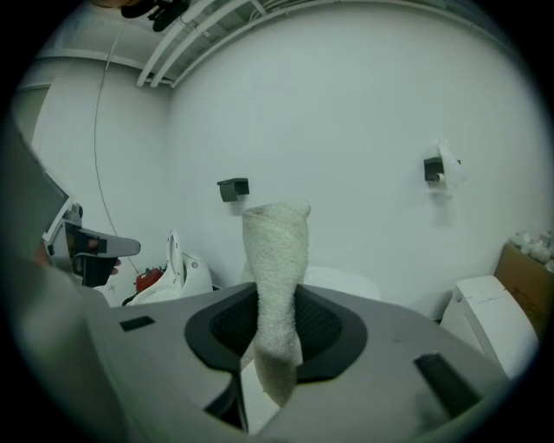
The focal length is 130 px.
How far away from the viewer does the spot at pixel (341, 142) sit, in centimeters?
56.0 cm
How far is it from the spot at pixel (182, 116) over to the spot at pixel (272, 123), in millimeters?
1256 mm
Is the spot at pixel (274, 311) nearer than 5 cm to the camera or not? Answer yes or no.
no
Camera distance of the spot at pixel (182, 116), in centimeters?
106.9 cm
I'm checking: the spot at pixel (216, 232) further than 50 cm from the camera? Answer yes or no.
yes
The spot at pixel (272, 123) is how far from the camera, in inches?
27.0 in
